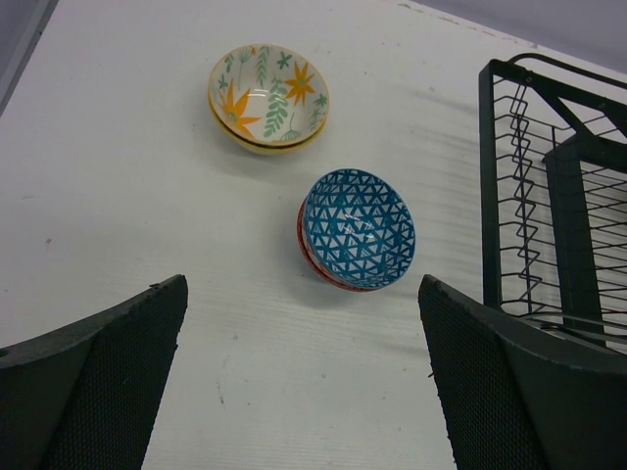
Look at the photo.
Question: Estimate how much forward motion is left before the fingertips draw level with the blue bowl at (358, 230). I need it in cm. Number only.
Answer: 19.4

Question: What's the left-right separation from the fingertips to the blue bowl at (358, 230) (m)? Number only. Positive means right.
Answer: 0.050

